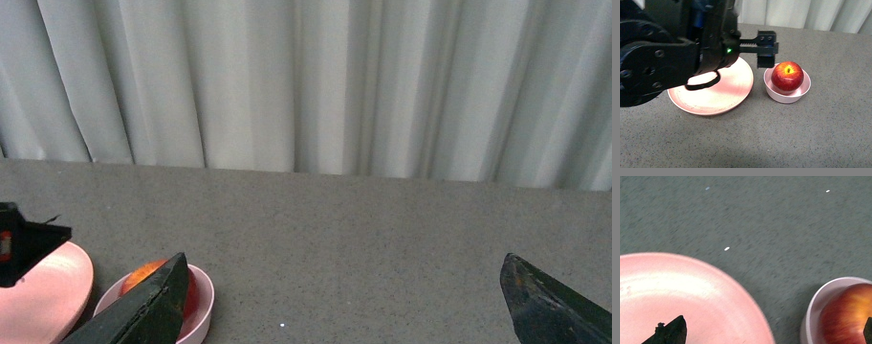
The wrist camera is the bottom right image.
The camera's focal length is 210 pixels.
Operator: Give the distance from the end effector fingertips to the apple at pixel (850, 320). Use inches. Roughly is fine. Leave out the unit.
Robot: 4
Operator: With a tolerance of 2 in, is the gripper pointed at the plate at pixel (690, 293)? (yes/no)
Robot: No.
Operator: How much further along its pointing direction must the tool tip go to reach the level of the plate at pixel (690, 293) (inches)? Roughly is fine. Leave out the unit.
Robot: 4
